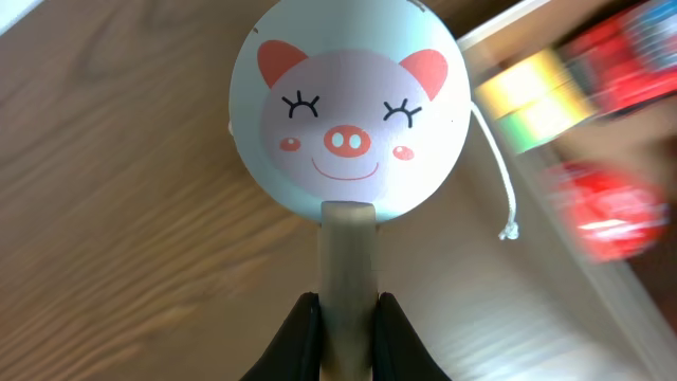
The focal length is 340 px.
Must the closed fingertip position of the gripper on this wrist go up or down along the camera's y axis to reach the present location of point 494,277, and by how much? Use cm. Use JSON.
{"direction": "down", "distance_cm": 2.8}

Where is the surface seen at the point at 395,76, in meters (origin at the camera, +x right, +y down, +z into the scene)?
(0.010, -0.021, 0.064)

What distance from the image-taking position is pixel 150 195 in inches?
11.81

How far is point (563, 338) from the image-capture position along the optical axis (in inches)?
9.25

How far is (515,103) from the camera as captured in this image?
205 millimetres

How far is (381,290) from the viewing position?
259 mm

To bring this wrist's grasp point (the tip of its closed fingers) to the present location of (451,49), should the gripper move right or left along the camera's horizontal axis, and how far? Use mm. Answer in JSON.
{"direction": "right", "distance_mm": 21}

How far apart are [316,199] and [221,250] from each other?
0.234 meters

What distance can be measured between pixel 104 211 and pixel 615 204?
382 millimetres

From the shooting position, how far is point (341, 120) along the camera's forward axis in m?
0.066

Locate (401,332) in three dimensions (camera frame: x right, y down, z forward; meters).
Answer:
(0.012, 0.029, 0.070)

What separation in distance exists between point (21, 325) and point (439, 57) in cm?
42.0

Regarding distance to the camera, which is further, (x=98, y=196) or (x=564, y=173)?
(x=98, y=196)

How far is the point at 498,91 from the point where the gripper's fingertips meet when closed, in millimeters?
175

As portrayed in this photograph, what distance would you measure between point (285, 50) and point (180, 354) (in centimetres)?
29.5

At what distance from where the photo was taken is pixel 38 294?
309 mm

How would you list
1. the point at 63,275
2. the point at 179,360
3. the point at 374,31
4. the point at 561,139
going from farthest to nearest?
the point at 63,275
the point at 179,360
the point at 561,139
the point at 374,31

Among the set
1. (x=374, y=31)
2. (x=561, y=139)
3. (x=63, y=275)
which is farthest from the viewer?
(x=63, y=275)

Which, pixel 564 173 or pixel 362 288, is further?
pixel 564 173

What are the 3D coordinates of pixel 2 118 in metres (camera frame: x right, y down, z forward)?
(-0.334, -0.073, 0.336)

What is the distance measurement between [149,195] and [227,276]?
0.103m

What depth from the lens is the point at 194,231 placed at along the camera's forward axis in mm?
289

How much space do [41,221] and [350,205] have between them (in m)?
0.373

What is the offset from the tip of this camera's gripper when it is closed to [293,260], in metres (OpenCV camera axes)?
(-0.037, 0.021, 0.177)

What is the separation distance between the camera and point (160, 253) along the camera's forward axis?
293 mm

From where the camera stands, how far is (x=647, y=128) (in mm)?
235

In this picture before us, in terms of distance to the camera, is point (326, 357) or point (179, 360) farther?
point (179, 360)
